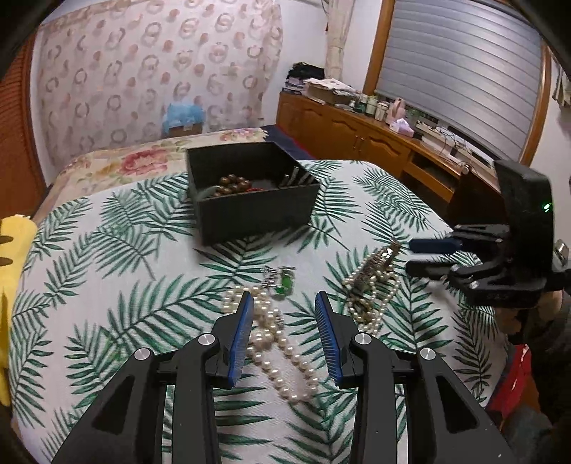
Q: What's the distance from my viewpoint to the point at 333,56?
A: The point at 333,56 sits about 149.6 cm away.
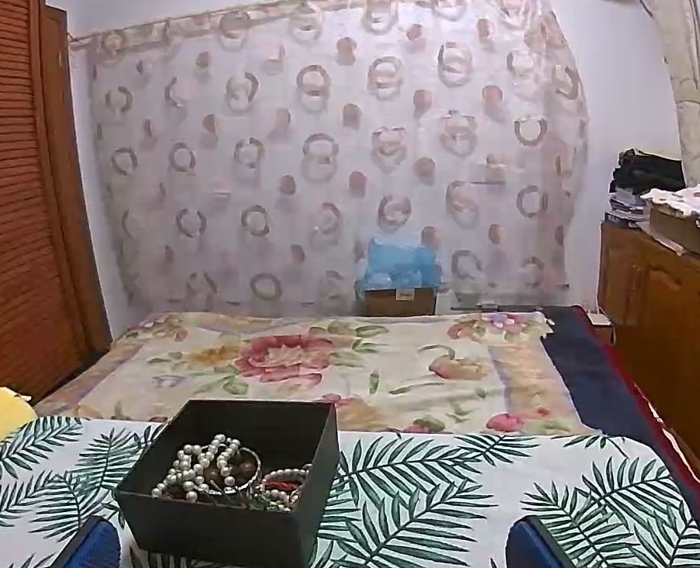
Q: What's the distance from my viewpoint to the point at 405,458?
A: The point at 405,458 sits about 37.2 cm away.
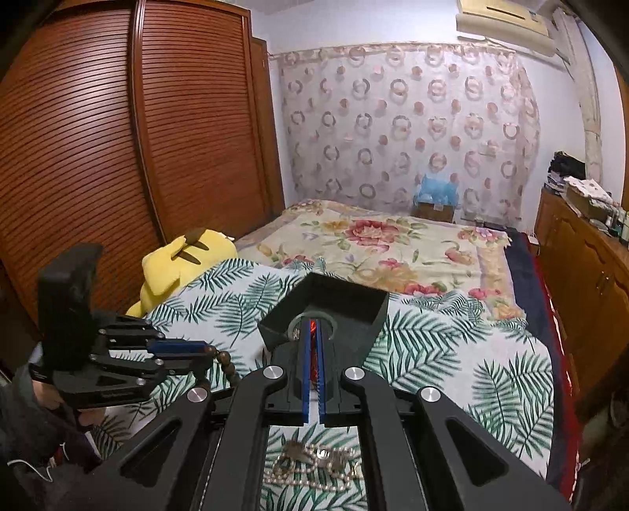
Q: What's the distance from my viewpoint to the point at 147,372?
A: The point at 147,372 sits about 14.1 cm away.
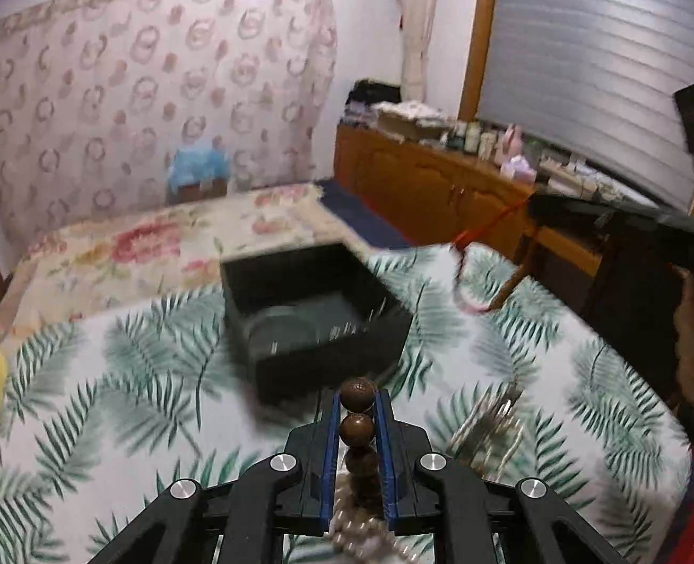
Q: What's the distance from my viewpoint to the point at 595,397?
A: The point at 595,397 sits about 25.5 cm away.
